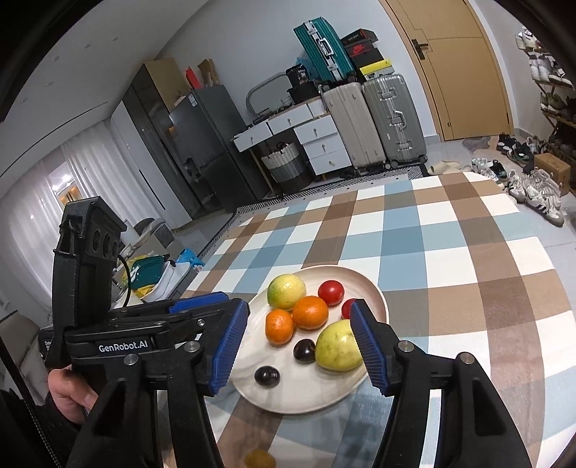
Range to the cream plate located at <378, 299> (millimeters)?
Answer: 223
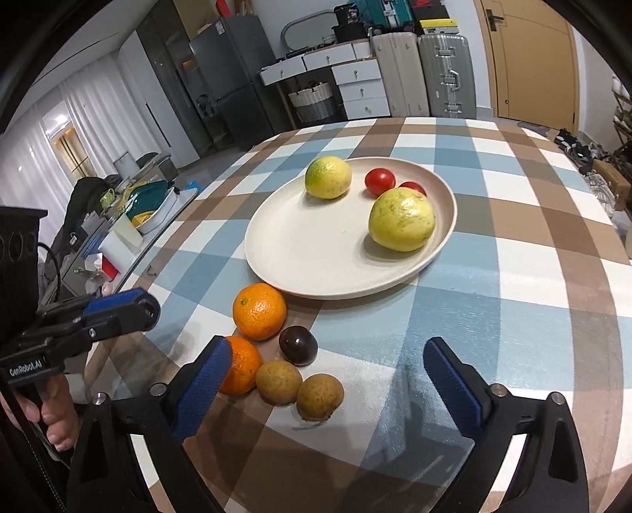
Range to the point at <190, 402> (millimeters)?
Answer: 68
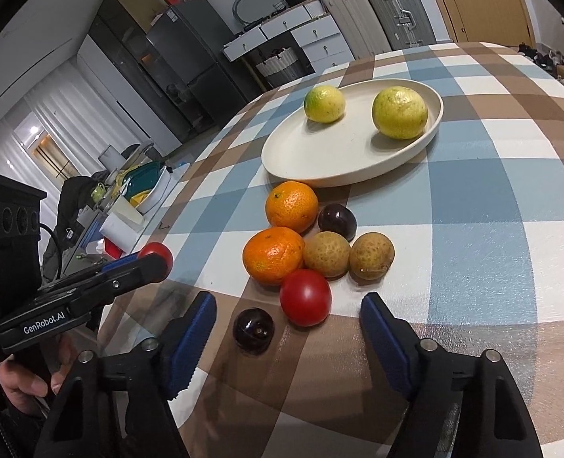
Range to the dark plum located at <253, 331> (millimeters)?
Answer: 131
